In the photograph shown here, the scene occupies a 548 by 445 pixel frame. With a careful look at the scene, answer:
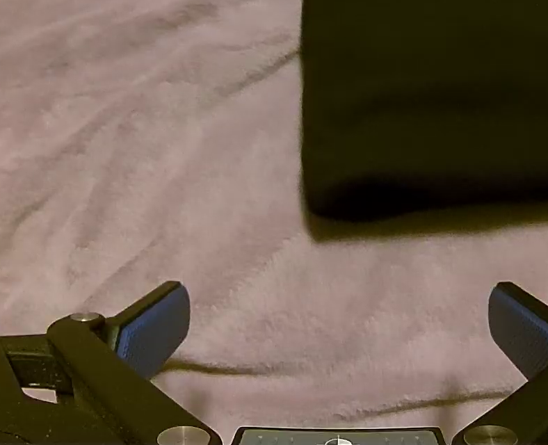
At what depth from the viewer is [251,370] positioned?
7.99 inches

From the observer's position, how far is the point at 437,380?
19.2 cm

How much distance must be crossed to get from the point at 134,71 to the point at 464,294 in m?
0.211

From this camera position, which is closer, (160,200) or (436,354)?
(436,354)

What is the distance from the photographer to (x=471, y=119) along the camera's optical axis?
0.209 metres

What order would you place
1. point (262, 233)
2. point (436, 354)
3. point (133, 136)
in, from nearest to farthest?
1. point (436, 354)
2. point (262, 233)
3. point (133, 136)

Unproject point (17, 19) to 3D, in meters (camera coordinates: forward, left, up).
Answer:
(0.323, 0.190, 0.139)

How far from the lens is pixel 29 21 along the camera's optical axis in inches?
12.60

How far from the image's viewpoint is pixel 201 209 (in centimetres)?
23.7

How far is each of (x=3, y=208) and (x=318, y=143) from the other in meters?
0.169

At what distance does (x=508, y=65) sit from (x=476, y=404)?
152mm

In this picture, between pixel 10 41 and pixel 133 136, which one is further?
pixel 10 41

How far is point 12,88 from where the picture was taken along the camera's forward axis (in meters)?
0.291

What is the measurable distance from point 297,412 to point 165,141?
145 mm

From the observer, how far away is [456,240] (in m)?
0.215

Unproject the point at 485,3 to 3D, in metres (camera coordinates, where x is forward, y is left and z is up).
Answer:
(0.234, -0.107, 0.111)

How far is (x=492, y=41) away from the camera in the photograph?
0.223 meters
